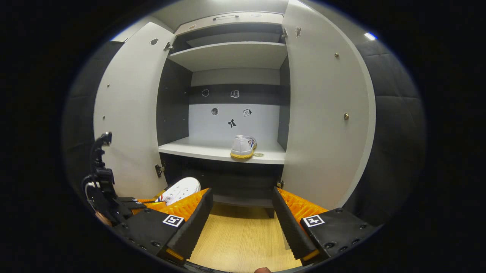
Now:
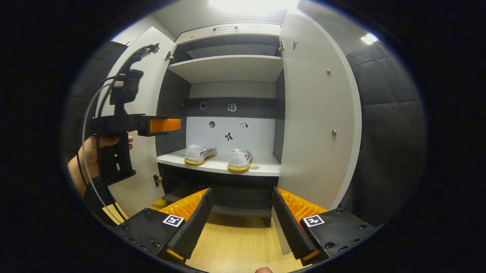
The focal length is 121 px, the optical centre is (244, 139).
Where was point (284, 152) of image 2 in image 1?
[290, 139]
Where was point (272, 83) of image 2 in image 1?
[275, 69]
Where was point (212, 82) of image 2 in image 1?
[214, 69]
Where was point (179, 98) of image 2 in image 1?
[180, 87]
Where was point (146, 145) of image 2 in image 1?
[147, 135]
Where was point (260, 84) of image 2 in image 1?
[264, 70]
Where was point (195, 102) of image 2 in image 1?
[197, 90]
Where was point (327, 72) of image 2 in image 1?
[335, 55]
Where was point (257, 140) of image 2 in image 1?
[262, 127]
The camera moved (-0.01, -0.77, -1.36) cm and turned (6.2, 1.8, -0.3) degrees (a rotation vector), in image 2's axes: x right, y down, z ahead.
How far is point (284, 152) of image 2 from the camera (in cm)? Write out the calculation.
Same point in image 1: (290, 139)
Lens distortion: small
Without the rotation = (290, 139) rotated by (-6.2, -1.8, 0.3) degrees = (286, 152)
Parallax in x = 286 - 284 = 2 px, too small to triangulate
Estimated depth ≈ 33.2 cm
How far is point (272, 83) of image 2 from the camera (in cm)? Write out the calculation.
Same point in image 1: (275, 69)
Lens distortion: too large to triangulate
Estimated depth ≈ 58.2 cm
